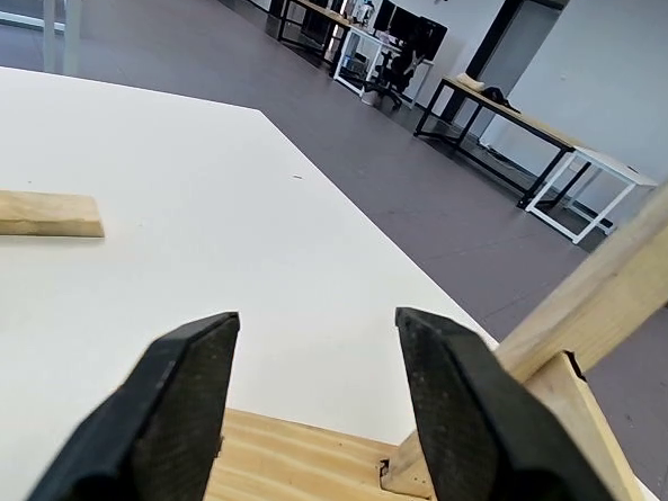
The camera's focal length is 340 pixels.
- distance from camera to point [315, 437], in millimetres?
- 208 millimetres.
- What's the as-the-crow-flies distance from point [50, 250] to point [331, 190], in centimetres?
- 33.7 centimetres.
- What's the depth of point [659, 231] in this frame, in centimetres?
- 12.1 centimetres.
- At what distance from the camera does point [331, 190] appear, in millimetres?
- 507 millimetres.
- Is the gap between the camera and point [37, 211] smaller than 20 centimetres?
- No.
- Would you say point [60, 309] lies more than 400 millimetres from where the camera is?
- No.
